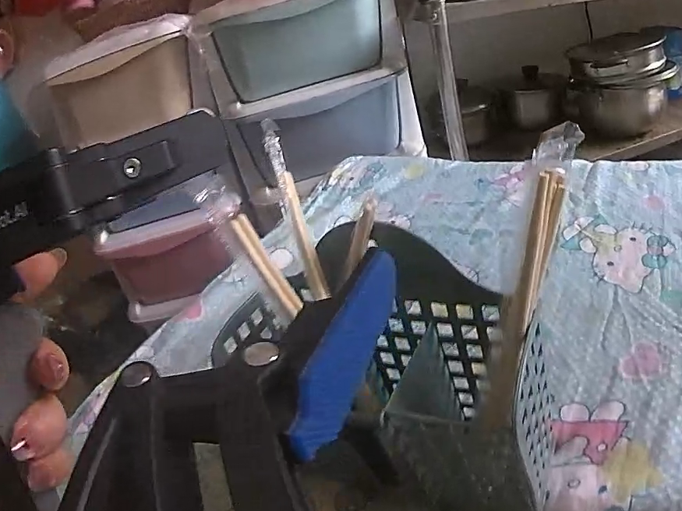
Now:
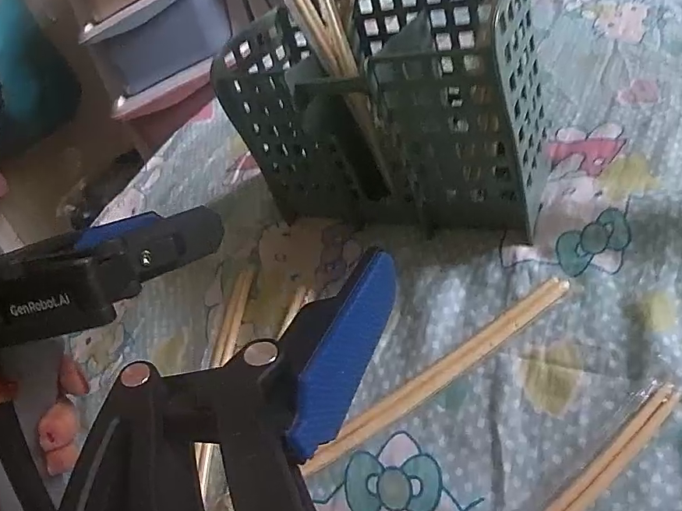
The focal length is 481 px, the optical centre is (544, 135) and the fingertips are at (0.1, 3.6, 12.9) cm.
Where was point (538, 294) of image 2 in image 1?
out of view
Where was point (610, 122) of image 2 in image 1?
[612, 400]
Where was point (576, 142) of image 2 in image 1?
[579, 423]
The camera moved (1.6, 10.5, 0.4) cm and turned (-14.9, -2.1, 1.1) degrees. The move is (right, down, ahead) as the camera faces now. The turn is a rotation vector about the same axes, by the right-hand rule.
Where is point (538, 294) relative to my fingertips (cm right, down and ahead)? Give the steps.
Match in image 1: out of view, so can't triangulate
Depth ≈ 21.2 cm
Right of the camera ≈ -0.3 cm
Down from the camera ≈ 7.3 cm
From the fingertips = (right, down, depth) − fingertips = (-0.3, 7.3, 21.2) − (0.1, 3.6, 12.9) = (-0.4, 3.7, 8.3) cm
Between the fingers? no
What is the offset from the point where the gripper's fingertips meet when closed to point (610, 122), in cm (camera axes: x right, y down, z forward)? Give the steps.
Match in image 1: (612, 400)
Lens distortion: too large to triangulate
Depth ≈ 31.3 cm
Right of the camera = (x − centre x) × depth ÷ focal length = (610 − 544) × 31.3 ÷ 481 = 4.3 cm
Down from the camera = (y − centre y) × depth ÷ focal length = (122 − 135) × 31.3 ÷ 481 = -0.8 cm
From the fingertips = (right, down, depth) − fingertips = (4.3, -0.8, 31.3) − (0.1, 3.6, 12.9) = (4.2, -4.4, 18.4) cm
Between the fingers? no
